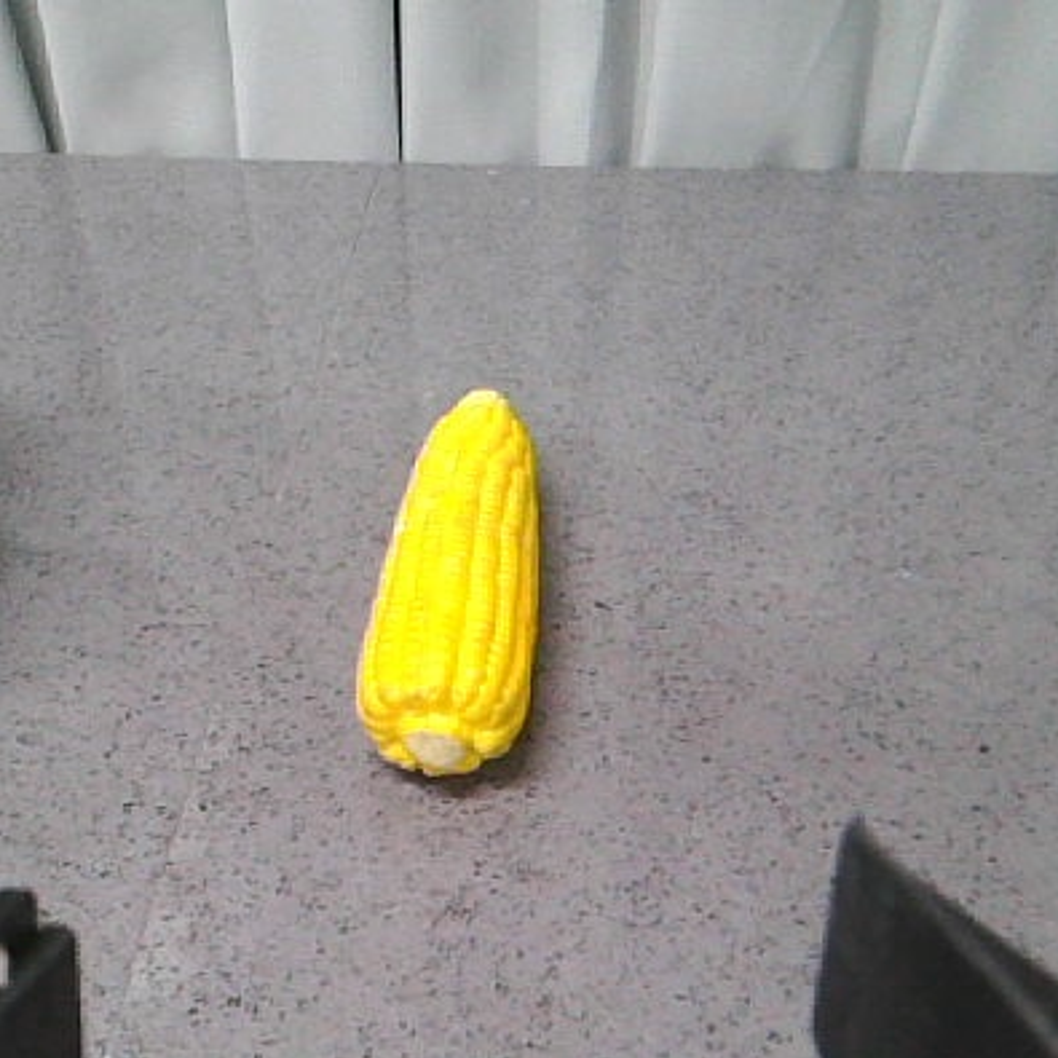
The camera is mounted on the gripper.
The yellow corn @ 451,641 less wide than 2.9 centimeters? no
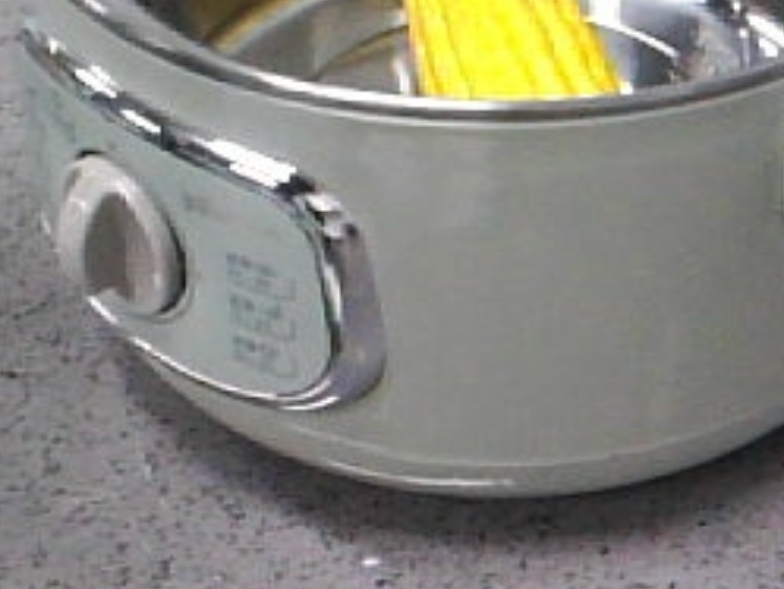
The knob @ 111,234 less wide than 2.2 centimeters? no
